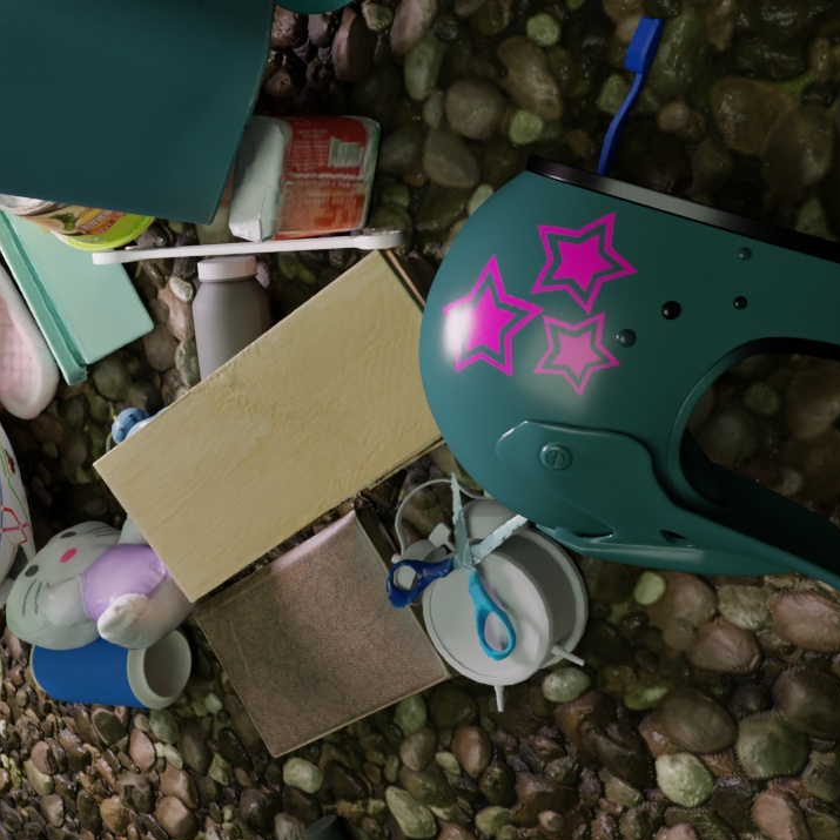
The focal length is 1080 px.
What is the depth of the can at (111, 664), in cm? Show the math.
Opposite edges: (34, 679), (192, 660)
Actual size ≈ 14.6 cm
Size in the image = √((192 − 34)² + (679 − 660)²) = 159 px
Distance = focal length × actual size / size in the image = 1080 × 14.6 / 159 = 99.2 cm
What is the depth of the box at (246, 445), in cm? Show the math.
Opposite edges: (119, 504), (429, 274)
Actual size ≈ 26.4 cm
Size in the image = √((429 − 119)² + (504 − 274)²) = 386 px
Distance = focal length × actual size / size in the image = 1080 × 26.4 / 386 = 73.9 cm
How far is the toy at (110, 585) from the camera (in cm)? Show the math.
Opposite edges: (5, 605), (193, 605)
Actual size ≈ 15.9 cm
Size in the image = 193 − 5 = 188 px
Distance = focal length × actual size / size in the image = 1080 × 15.9 / 188 = 91.3 cm
